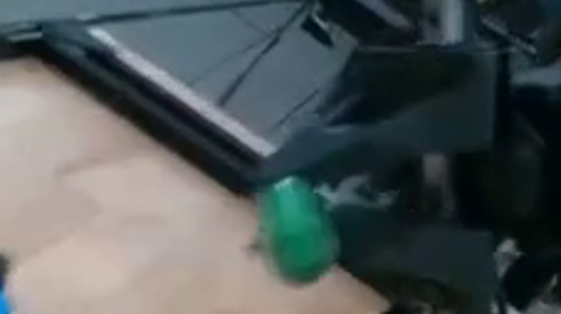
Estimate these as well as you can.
> How much is the width of the green bottle? A rough figure will do. Answer in a sentence.
To fit around the green bottle, the fingers should spread 19mm.
